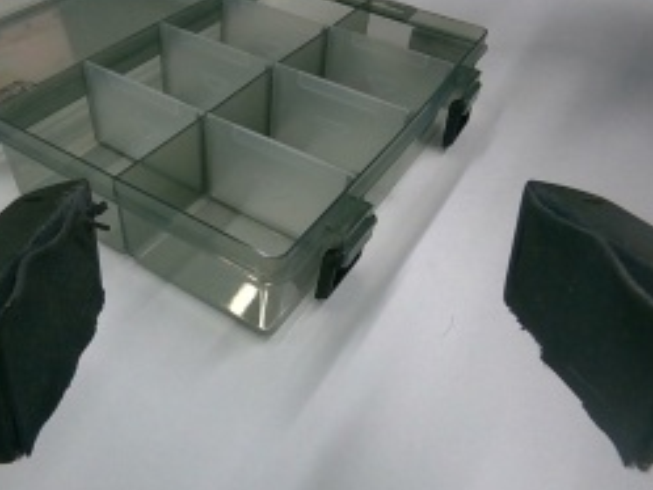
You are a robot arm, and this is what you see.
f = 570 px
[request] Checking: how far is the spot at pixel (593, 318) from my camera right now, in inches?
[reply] 3.4
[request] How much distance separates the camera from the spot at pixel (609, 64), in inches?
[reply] 15.0
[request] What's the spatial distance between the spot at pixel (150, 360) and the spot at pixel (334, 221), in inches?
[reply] 3.0
